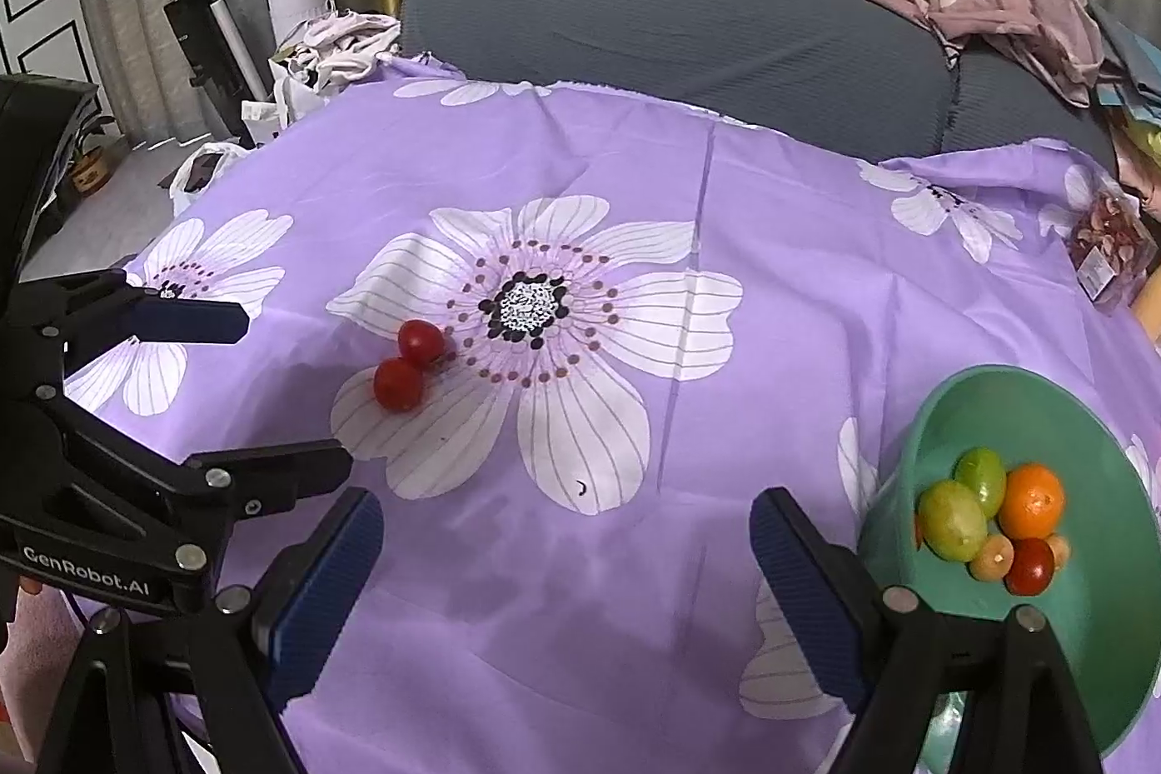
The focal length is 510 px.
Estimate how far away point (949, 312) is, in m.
0.301
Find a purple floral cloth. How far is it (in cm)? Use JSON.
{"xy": [567, 688], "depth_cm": 16.9}
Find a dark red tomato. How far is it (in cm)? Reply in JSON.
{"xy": [396, 384], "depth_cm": 25.6}
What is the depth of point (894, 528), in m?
0.155
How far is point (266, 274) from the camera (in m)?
0.330
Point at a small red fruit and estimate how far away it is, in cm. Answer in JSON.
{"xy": [419, 339], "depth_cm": 27.2}
